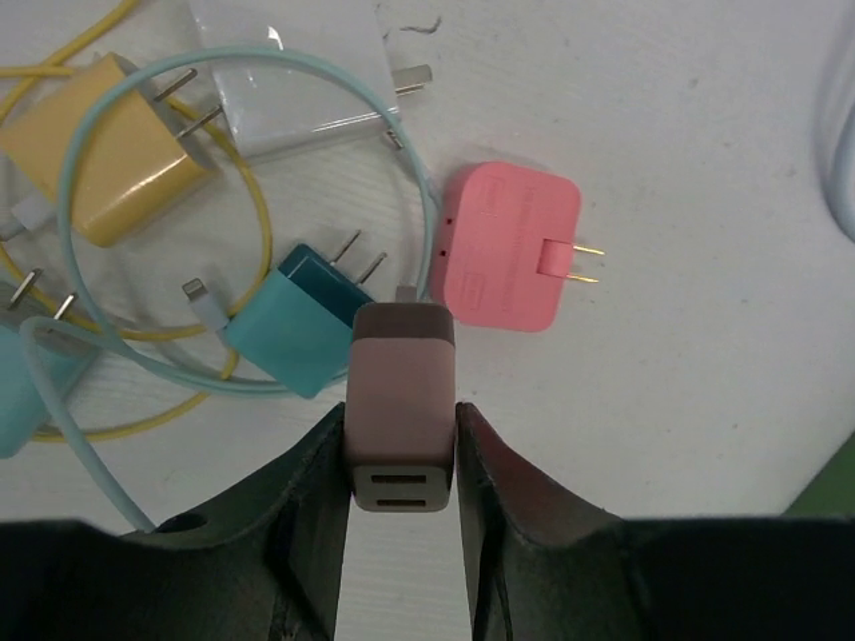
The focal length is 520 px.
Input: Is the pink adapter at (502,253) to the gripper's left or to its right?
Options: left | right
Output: right
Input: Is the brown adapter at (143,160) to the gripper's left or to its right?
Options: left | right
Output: left
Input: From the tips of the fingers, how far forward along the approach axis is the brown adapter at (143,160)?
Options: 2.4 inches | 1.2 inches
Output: 2.4 inches
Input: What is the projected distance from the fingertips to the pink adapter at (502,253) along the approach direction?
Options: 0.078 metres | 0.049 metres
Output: 0.078 metres
